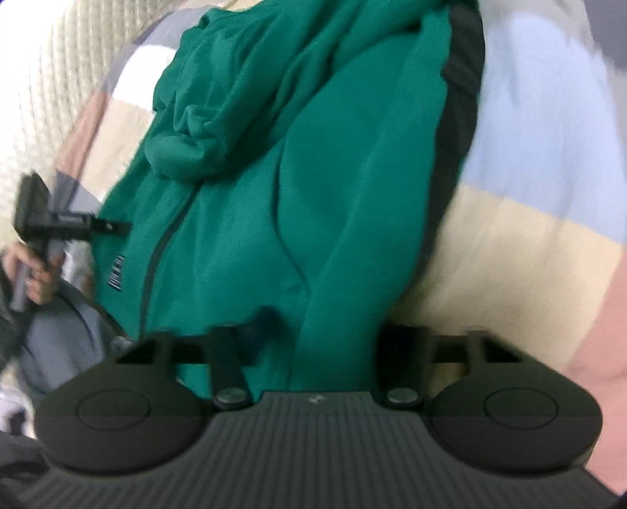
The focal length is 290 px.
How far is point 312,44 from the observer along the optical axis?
0.677 feet

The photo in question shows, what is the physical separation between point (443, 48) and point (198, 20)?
638 millimetres

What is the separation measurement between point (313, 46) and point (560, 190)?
214 millimetres

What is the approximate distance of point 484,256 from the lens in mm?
130

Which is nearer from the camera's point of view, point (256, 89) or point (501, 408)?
point (501, 408)

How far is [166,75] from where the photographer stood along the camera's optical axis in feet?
1.128

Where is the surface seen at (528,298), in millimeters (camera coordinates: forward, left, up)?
(112, -101, -25)

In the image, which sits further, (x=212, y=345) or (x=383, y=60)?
(x=383, y=60)

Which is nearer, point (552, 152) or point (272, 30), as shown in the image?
point (552, 152)

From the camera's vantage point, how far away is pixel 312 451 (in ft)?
0.133

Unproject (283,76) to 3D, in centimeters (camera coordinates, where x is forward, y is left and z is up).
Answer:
(21.0, 3.0, 14.0)

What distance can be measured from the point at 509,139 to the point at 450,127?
0.127ft

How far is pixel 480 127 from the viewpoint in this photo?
0.151 m

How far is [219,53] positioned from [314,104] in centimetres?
12.5

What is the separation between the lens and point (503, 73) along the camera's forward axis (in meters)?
0.147

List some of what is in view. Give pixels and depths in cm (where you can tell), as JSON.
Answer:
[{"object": "small label", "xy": [115, 275]}, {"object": "zip", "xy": [161, 250]}, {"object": "bedspread", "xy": [528, 164], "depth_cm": 12.8}, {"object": "quilted cream headboard", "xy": [46, 98]}, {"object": "jacket", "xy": [313, 196], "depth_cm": 16.9}]

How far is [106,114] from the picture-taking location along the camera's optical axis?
52.2 centimetres

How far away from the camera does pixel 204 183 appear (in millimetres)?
259
